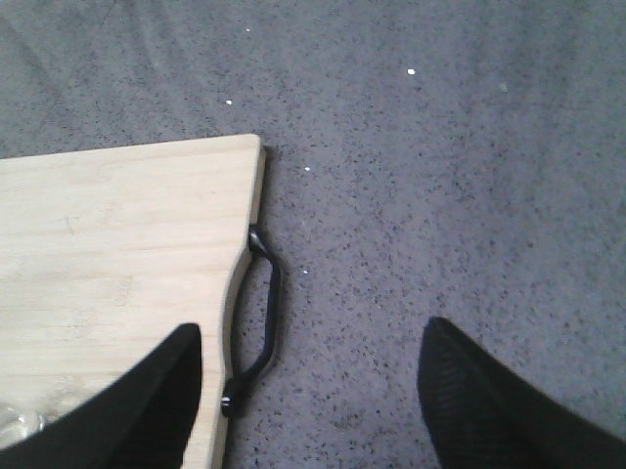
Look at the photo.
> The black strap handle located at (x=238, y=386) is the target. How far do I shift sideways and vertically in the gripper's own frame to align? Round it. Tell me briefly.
You'd move 4cm left and 9cm down.
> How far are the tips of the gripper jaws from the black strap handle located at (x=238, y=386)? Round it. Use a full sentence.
The separation between the fingertips and the black strap handle located at (x=238, y=386) measures 13cm.
